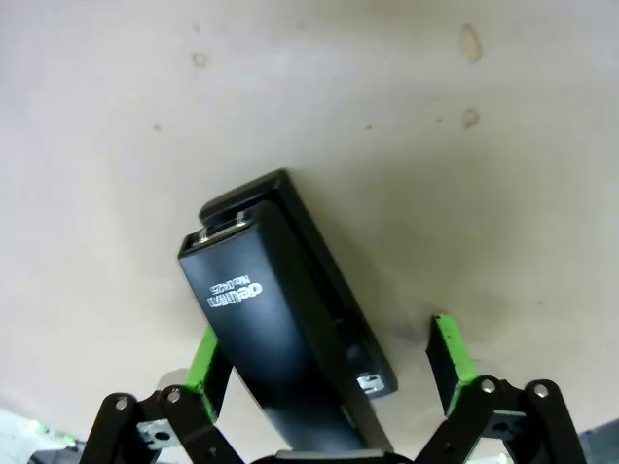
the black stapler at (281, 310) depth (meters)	0.093
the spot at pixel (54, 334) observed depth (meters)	0.179
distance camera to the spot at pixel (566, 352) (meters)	0.145
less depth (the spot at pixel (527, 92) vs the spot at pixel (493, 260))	spot at pixel (527, 92)
